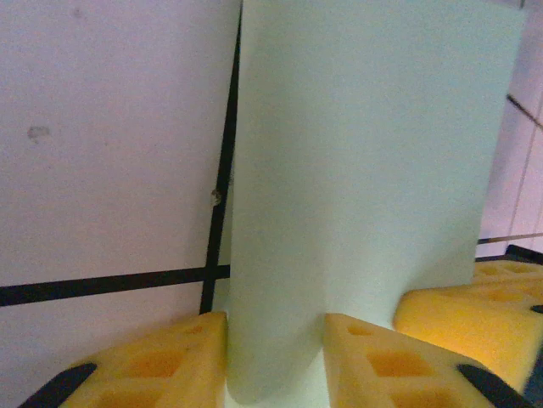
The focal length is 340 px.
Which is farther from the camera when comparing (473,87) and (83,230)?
(473,87)

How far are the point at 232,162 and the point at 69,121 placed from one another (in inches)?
1.55

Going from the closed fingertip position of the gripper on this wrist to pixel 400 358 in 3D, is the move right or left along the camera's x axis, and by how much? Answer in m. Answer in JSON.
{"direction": "right", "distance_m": 0.026}

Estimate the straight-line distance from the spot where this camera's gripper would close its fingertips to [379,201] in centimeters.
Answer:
4.9

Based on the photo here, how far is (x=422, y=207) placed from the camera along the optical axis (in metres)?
0.116

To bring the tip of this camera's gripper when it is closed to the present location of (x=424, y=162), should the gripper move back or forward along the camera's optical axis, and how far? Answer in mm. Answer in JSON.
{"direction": "forward", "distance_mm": 19}

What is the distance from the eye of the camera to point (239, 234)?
8.4 cm

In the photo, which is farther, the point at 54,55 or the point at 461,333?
the point at 461,333

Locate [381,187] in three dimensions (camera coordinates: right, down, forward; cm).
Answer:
(3.4, -0.6, 10.3)

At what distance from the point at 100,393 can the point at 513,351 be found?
10.3 centimetres

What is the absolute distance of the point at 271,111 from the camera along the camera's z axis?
0.261ft

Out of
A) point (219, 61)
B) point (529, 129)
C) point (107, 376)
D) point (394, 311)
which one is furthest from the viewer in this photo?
point (529, 129)

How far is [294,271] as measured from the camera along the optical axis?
0.292ft

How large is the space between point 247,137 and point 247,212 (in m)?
0.018

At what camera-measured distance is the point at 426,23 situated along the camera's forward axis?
0.330 ft

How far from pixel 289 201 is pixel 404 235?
50 mm

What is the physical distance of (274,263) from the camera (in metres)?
0.086

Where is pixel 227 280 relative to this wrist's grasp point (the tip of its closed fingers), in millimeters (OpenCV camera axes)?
(-14, -13, 3)

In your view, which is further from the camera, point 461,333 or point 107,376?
point 461,333

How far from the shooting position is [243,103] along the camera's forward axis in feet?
0.263

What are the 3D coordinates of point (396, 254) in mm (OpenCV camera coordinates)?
(42, 16, 112)

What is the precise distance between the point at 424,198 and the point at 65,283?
108 millimetres

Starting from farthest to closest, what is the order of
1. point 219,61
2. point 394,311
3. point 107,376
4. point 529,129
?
point 529,129, point 394,311, point 219,61, point 107,376

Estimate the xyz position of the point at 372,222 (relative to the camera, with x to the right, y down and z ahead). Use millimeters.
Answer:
(32, 5, 103)

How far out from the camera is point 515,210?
0.288 meters

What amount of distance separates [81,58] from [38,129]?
1.6cm

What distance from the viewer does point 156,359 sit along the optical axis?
0.233 feet
